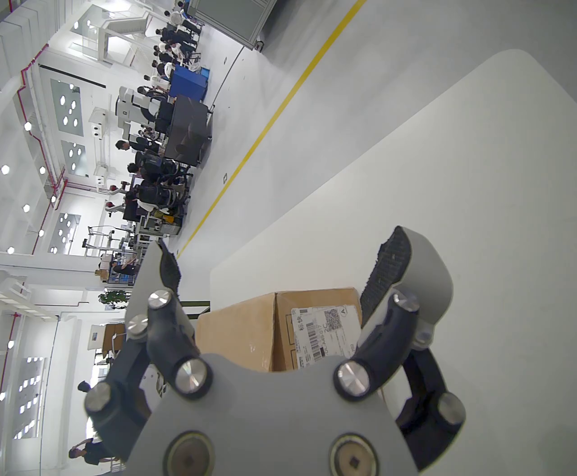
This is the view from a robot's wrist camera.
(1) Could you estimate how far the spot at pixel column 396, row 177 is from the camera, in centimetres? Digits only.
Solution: 31.4
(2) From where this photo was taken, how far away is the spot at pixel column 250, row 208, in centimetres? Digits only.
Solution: 224.7
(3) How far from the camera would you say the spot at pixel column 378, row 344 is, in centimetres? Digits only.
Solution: 6.5
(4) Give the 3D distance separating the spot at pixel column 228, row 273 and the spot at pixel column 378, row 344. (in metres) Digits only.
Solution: 0.788
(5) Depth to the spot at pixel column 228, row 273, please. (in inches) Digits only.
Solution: 31.8
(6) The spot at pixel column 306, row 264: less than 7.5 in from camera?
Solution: Nope.
